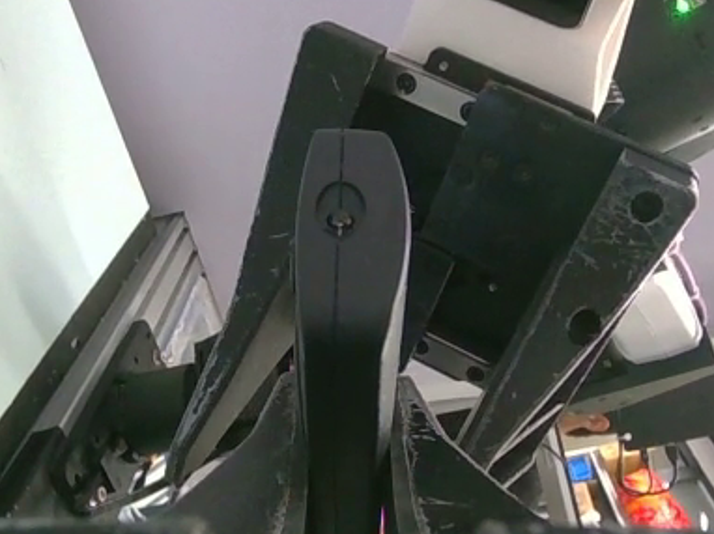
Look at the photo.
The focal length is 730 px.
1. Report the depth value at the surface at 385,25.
0.716m.
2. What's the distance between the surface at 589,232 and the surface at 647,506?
4.488m.
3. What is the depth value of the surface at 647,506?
4.137m.
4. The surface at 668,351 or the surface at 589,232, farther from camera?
The surface at 668,351.
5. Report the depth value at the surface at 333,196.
0.092m.
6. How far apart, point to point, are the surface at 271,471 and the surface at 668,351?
0.450m.
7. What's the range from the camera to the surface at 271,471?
0.094m.
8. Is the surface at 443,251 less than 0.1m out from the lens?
No.
